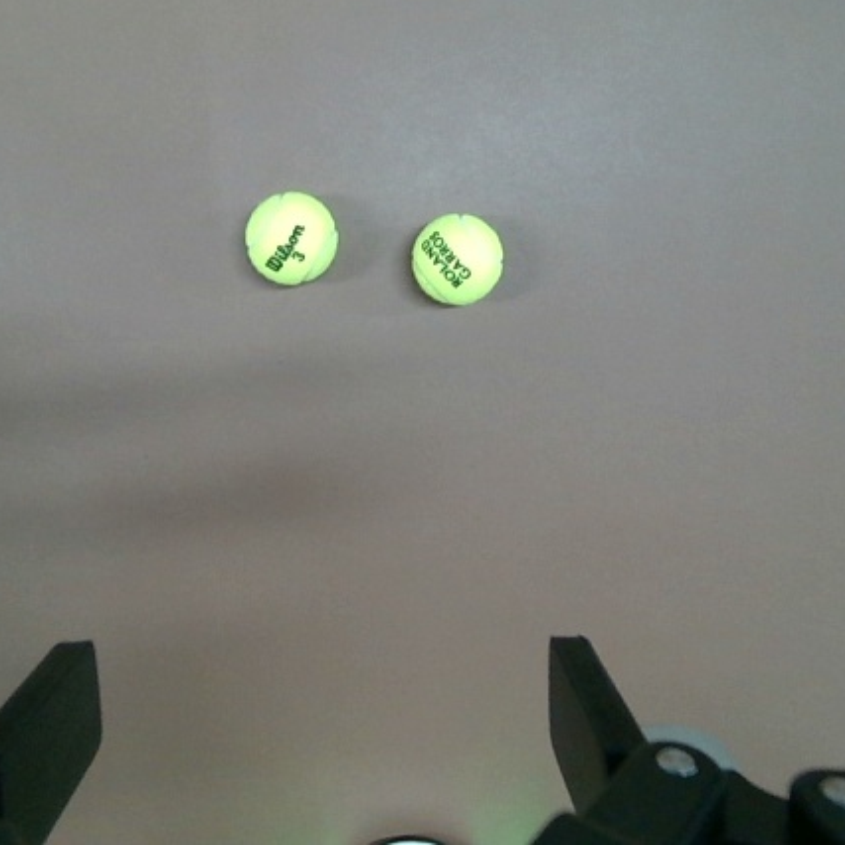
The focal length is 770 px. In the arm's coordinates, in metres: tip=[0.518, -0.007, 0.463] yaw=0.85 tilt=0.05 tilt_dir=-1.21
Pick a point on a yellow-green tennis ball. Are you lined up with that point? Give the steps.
Yellow-green tennis ball: at (456, 256)
Where the gripper would land: (368, 356)
Gap right in the image ~ 0.065 m
Gap up in the image ~ 0.080 m
Image right, in the arm's axes = (cos(yaw), sin(yaw)) = (cos(0.85), sin(0.85)) = (0.660, 0.751)
Image up, in the arm's axes = (-sin(yaw), cos(yaw)) = (-0.751, 0.660)
Move = gap right * image right + gap up * image up = 0.065 * (0.660, 0.751) + 0.080 * (-0.751, 0.660) = (-0.017, 0.102) m
Target = tip + move = (0.518, -0.007) + (-0.017, 0.102) = (0.501, 0.095) m
Length of the move = sqrt((-0.017)**2 + 0.102**2) = 0.103 m
Lined up (within 0.02 m)? 0.103 >= 0.02, so no
